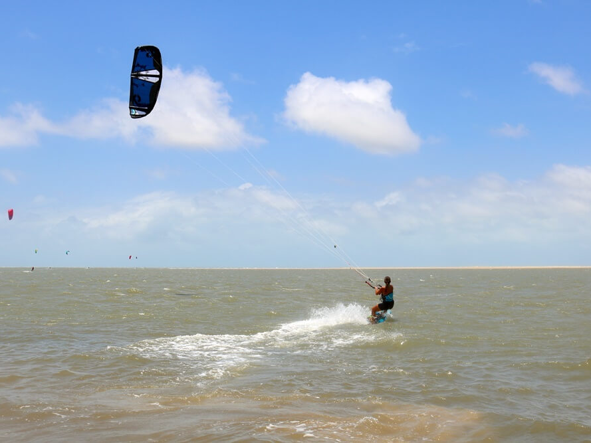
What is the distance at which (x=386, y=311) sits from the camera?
1870cm

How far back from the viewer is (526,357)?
11.6 meters

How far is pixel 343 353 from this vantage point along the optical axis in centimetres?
1222

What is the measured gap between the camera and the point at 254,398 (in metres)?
7.89

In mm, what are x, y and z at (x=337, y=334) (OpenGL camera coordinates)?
(1294, -3507, -15555)

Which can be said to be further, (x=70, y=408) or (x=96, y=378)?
(x=96, y=378)

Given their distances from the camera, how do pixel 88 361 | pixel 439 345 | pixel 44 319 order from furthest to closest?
1. pixel 44 319
2. pixel 439 345
3. pixel 88 361

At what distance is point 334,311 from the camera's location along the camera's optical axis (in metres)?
21.6

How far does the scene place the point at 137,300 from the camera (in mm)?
27623

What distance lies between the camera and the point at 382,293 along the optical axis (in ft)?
61.7

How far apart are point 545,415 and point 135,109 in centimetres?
1018

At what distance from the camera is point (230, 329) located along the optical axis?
53.5 ft

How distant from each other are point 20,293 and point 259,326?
21.7 meters

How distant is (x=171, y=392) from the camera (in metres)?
8.24

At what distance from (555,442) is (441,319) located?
12828 mm

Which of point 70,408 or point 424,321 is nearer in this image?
point 70,408

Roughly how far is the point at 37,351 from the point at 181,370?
13.9 ft

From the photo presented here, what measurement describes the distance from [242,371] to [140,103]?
660 cm

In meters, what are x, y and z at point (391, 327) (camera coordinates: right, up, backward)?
(3.20, -3.57, -16.84)

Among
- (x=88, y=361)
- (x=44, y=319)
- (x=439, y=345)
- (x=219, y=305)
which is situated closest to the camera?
(x=88, y=361)

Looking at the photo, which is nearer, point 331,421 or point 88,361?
point 331,421

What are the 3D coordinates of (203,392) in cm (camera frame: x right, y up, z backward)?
(-150, -281, -819)

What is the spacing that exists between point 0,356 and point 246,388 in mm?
6250
